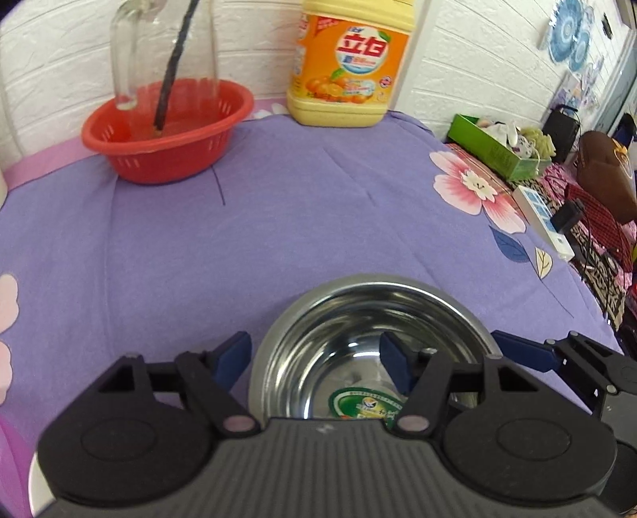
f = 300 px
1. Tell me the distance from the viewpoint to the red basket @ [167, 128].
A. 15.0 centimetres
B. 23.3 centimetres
B
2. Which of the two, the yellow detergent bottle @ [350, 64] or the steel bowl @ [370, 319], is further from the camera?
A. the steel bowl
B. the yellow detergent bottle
B
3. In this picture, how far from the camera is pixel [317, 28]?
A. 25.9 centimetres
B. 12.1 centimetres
A
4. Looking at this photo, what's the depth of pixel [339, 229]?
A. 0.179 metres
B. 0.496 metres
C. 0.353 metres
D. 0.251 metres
D
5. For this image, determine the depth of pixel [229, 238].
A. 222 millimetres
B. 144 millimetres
A
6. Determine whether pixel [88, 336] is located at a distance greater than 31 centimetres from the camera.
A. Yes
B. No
B
